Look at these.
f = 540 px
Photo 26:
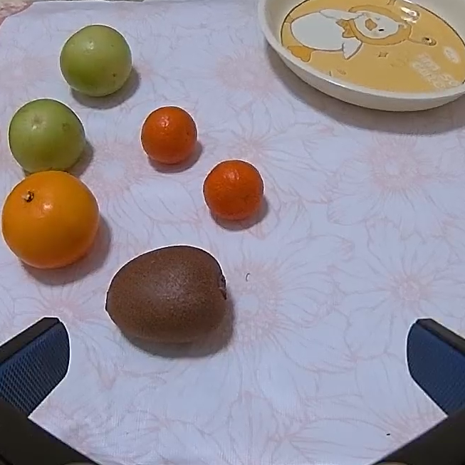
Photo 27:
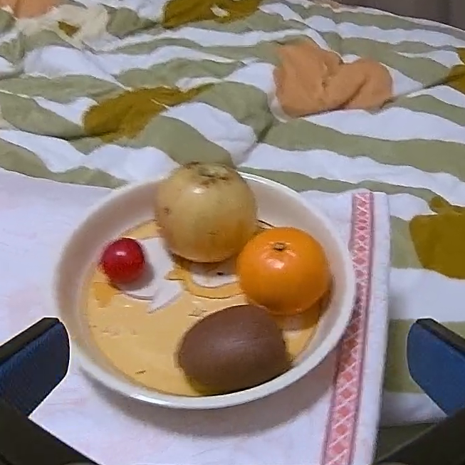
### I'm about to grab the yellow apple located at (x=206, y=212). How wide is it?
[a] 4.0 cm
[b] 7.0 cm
b

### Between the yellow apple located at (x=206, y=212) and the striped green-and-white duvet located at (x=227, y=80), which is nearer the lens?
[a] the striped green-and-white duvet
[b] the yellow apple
b

